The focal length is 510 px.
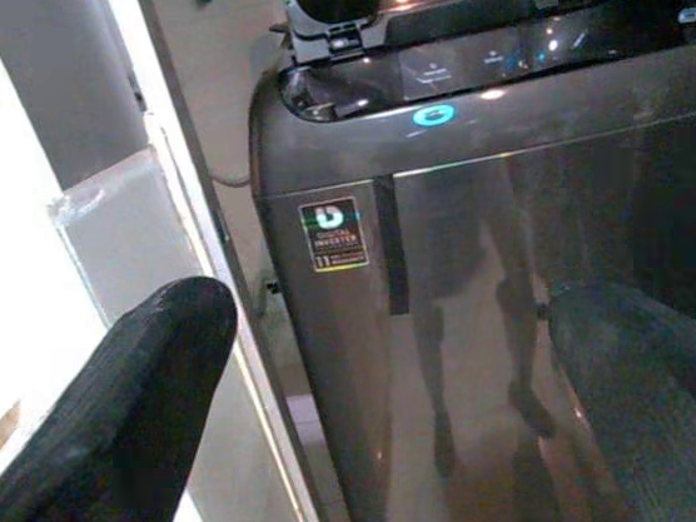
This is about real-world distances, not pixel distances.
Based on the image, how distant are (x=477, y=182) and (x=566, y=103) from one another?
0.080 m

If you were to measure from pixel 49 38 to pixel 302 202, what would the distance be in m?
0.180

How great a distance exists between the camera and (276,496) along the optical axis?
0.419 meters

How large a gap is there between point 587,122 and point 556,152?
0.029 m

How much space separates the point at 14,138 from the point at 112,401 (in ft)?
0.700

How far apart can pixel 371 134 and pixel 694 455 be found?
0.308 meters

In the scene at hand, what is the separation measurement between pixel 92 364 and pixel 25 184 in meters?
0.200

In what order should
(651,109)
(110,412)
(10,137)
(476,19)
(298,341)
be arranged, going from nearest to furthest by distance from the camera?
(110,412)
(10,137)
(651,109)
(298,341)
(476,19)

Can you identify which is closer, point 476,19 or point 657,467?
point 657,467

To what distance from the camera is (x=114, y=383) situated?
0.213 feet

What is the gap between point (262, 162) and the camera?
372 mm

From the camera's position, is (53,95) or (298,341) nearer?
(53,95)

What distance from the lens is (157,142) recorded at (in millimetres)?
313

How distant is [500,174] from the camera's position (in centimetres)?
35.6

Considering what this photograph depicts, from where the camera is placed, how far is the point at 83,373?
6.8 centimetres

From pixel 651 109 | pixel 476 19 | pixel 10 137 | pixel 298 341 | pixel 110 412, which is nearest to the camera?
pixel 110 412

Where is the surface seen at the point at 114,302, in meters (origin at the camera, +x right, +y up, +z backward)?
(-0.118, -0.021, -0.259)

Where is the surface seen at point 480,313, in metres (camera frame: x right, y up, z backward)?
(0.104, -0.042, -0.401)

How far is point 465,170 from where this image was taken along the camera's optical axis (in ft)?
1.164

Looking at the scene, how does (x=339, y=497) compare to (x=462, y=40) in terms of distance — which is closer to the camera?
(x=339, y=497)

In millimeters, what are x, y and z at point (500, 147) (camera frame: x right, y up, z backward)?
(106, 79, -349)

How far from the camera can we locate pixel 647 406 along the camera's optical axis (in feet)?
0.235

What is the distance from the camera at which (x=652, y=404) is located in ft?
0.231
